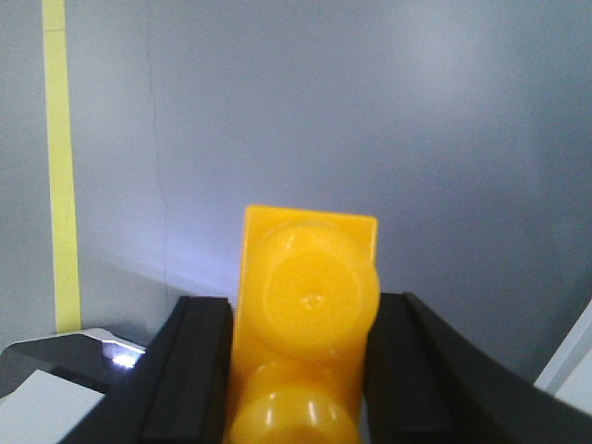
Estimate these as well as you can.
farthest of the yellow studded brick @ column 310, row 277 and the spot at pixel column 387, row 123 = The spot at pixel column 387, row 123.
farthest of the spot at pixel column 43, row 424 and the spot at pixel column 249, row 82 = The spot at pixel column 249, row 82.
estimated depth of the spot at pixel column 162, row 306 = 103.0cm.
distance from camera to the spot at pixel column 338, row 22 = 113.9cm.
